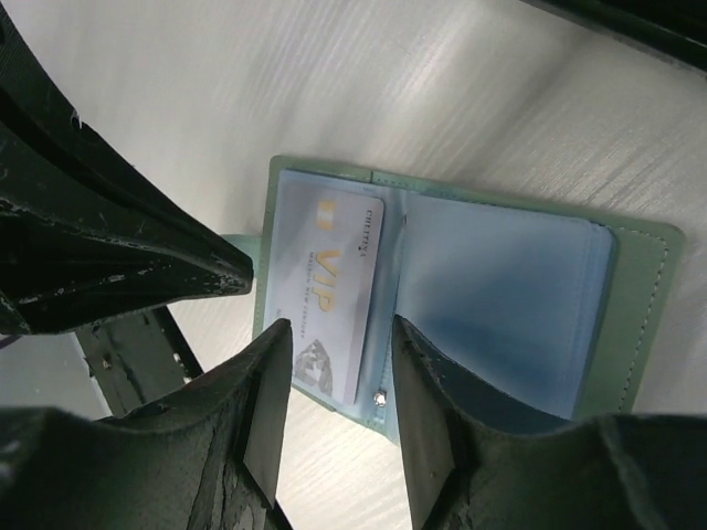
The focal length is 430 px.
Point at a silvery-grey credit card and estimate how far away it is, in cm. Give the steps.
Location: (325, 229)
Edges: (303, 382), (332, 189)
Apparent size = √((332 − 303)² + (382 − 189)²) = 195 px
Actual size ≈ 8.7 cm
Depth = focal length × actual size ÷ apparent size = 430 × 8.7 ÷ 195 = 19.2 cm
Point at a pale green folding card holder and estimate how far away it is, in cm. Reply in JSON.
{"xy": [646, 245], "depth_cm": 11.6}
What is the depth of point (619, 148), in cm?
11.8
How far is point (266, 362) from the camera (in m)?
0.105
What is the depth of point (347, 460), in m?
0.196
